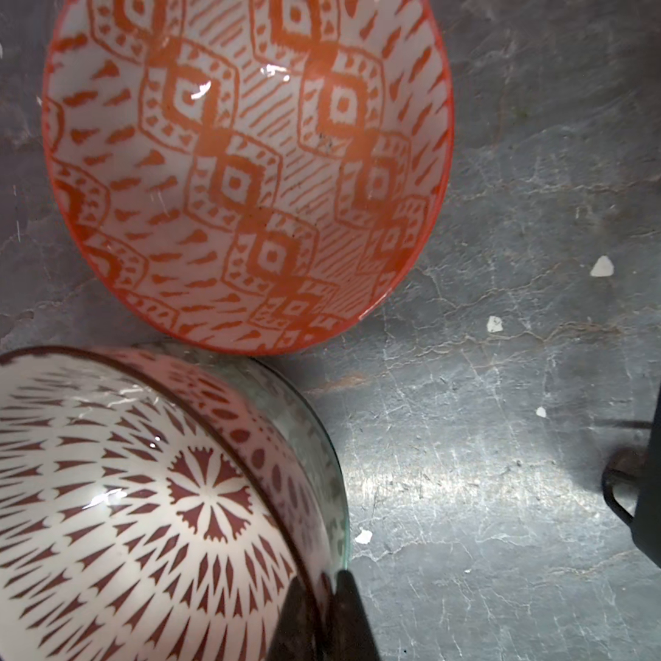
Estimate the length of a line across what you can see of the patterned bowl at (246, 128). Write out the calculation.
True size: about 11.6 cm
Edge pixels: (50, 176), (447, 176)
Size in pixels = 447 - 50 = 397 px
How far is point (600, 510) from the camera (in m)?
0.191
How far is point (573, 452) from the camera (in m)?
0.188
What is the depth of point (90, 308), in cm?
20.8
